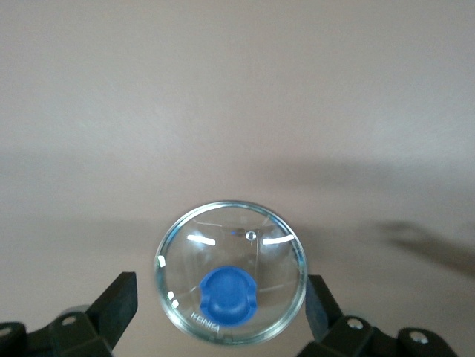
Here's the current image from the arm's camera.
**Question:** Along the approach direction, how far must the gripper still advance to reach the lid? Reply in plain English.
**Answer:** Approximately 11.6 cm.

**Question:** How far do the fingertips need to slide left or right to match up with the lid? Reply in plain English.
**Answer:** Roughly 0.2 cm to the right.

